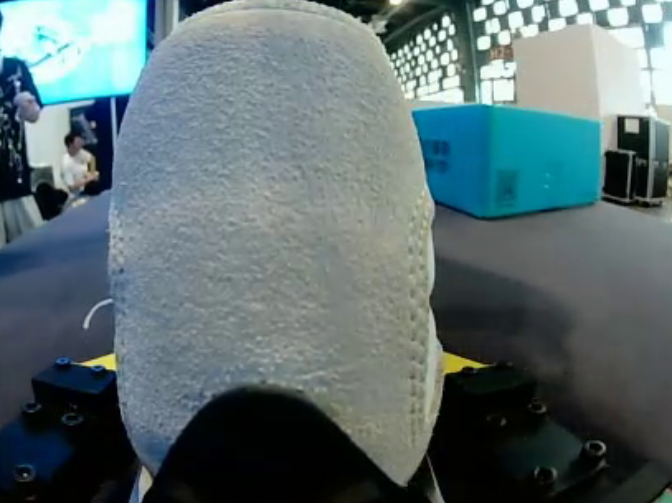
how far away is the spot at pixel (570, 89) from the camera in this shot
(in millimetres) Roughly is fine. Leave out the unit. 3928
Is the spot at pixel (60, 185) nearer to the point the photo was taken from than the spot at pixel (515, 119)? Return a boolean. false
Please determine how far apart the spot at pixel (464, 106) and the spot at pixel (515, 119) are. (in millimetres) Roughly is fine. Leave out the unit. 70
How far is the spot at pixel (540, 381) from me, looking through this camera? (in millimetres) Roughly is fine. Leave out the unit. 136
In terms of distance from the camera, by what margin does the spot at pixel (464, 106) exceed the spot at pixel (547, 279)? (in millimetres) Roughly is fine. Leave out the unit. 160
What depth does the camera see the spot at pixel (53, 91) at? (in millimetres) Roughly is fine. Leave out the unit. 1190
